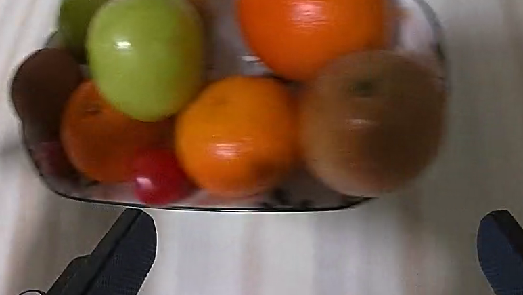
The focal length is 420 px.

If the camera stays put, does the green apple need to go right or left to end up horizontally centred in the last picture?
right
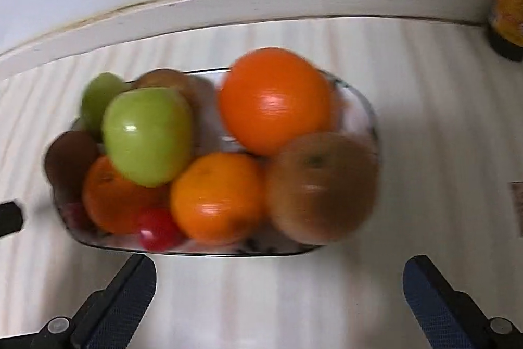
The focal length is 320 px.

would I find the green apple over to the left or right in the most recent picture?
left
